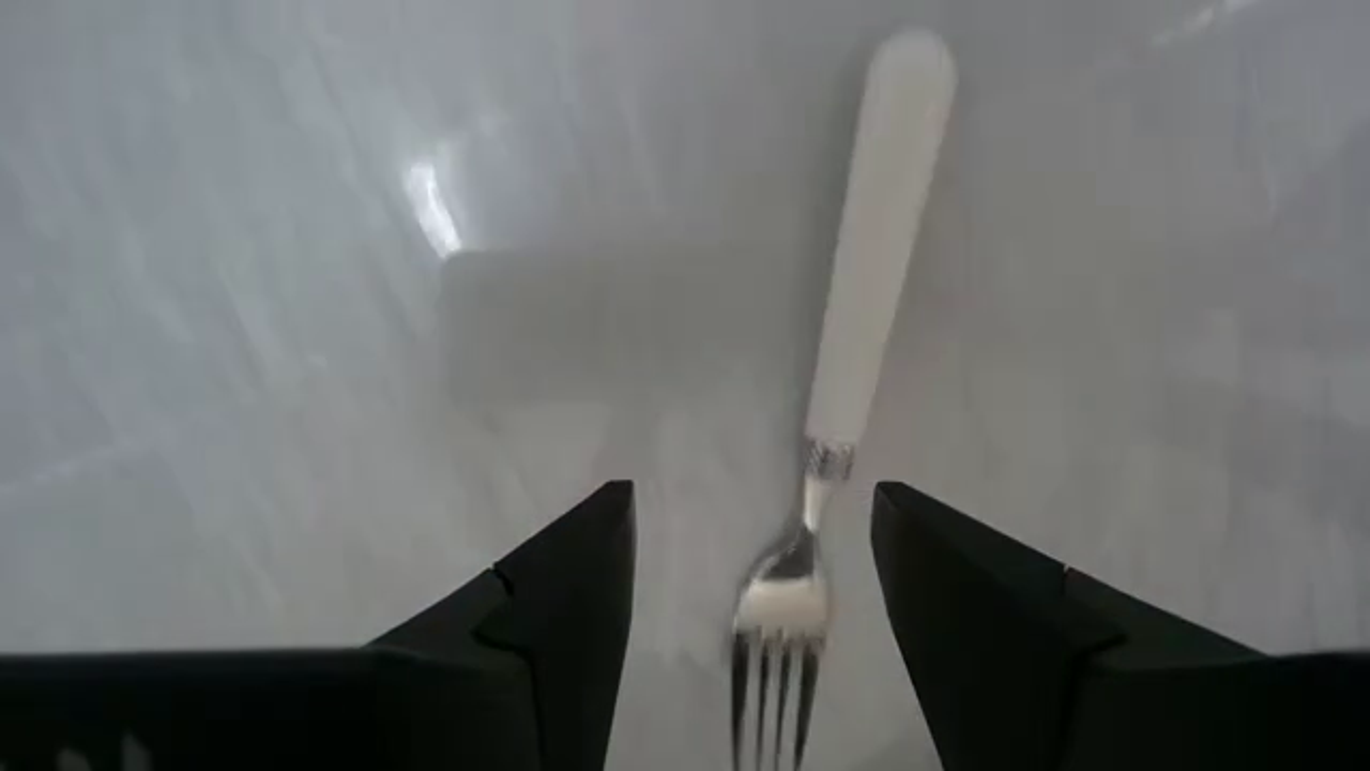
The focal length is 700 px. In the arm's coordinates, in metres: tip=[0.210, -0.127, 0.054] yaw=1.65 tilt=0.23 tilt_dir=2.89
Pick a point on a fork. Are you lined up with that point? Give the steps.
Fork: pixel (782, 617)
Going straight down, the gripper lands at: (704, 417)
Gap right in the image ≈ 0.025 m
Gap up in the image ≈ -0.065 m
Image right, in the arm's axes = (cos(yaw), sin(yaw)) = (cos(1.65), sin(1.65)) = (-0.079, 0.997)
Image up, in the arm's axes = (-sin(yaw), cos(yaw)) = (-0.997, -0.079)
Move = gap right × image right + gap up × image up = 0.025 × (-0.079, 0.997) + (-0.065) × (-0.997, -0.079) = (0.063, 0.030) m
Goal = tip + move = (0.210, -0.127) + (0.063, 0.030) = (0.273, -0.097) m
Distance to move = √(0.063² + 0.030²) = 0.070 m
Lined up (within 0.02 m)? 0.070 ≥ 0.02, so no
